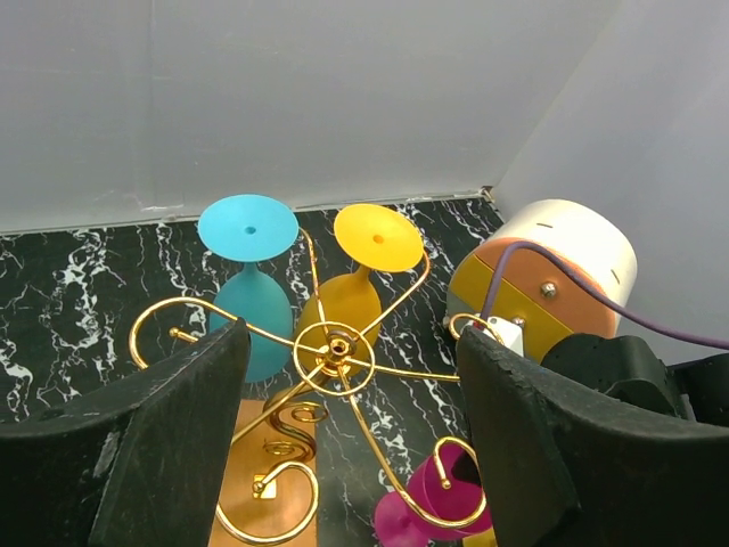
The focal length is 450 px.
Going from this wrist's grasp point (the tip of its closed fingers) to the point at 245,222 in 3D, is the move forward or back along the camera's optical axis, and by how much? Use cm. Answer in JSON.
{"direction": "forward", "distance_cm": 19.1}

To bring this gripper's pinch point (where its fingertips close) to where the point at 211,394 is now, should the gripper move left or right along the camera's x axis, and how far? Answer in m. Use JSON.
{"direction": "left", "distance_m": 0.036}

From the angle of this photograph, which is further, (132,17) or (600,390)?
(132,17)

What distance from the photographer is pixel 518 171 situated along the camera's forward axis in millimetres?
1051

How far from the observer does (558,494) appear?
7.4cm

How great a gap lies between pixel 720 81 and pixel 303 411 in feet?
2.55

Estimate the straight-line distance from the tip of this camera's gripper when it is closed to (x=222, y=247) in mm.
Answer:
198

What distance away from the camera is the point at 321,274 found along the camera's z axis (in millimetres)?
769

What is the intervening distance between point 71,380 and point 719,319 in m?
0.95

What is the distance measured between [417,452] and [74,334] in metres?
0.48

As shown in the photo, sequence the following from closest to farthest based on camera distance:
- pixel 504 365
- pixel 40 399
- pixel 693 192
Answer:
pixel 504 365 < pixel 40 399 < pixel 693 192

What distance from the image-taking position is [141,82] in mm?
593

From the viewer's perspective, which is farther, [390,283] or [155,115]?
[390,283]

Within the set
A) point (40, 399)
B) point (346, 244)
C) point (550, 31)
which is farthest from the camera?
point (550, 31)

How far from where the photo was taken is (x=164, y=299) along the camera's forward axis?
0.65 meters

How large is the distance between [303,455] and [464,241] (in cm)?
63.3

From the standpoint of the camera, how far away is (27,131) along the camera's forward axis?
57.8cm

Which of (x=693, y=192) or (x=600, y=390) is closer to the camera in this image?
(x=600, y=390)

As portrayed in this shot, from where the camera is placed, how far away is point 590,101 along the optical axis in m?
0.86

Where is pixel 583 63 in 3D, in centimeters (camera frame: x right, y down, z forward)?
(44.8, -41.9, 86.7)

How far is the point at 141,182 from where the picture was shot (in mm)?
707

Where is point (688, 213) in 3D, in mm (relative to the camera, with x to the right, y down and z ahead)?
(548, -103, 726)

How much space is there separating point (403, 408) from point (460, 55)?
0.60m

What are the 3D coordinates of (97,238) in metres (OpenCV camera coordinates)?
(-0.401, -0.058, 0.685)

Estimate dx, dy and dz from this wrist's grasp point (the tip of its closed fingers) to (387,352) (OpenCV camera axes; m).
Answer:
(0.052, 0.101, 0.554)

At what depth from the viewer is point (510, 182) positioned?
107.8 centimetres

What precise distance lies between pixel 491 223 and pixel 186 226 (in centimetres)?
65.0
